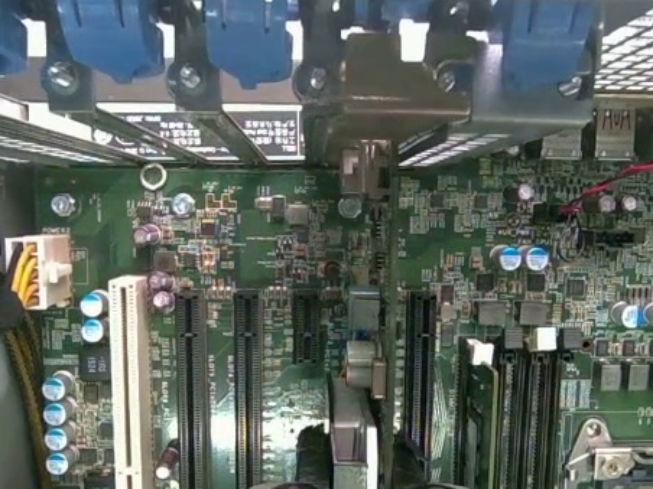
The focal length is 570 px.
Between the point at <62, 271> and the point at <33, 25>, the one lying at greater depth is the point at <62, 271>.
The point at <202, 31> has a depth from the camera of 8.9 cm.
In this image, the depth of the point at <58, 442> is roughly 19.8 cm.
The range from the camera to the point at <357, 206> is 20.3 cm.
From the viewpoint of this photo, the point at <509, 166> is 20.3 cm away.
The vector from the point at <202, 31> to the point at <62, 271> has a length of 13.0 cm.
The camera is separated from the point at <84, 206> by 20.0 cm.
Measured point to point, the point at <509, 166> and the point at <33, 25> are 15.9 cm apart.
